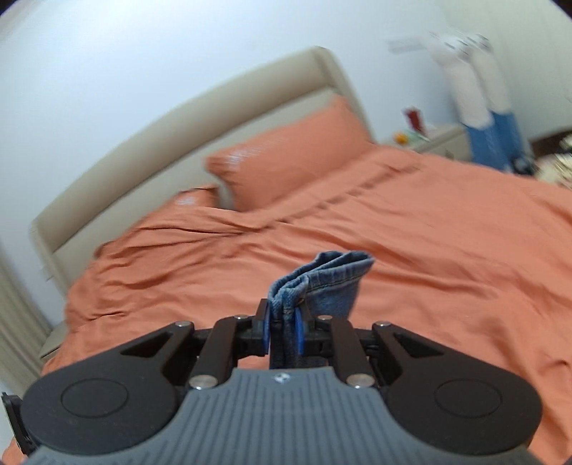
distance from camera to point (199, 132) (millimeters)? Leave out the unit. 1126
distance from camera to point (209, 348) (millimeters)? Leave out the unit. 73
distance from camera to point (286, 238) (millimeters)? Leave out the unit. 732
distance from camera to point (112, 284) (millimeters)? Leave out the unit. 875
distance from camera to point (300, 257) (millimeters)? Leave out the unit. 623
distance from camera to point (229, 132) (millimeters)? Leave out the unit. 1163
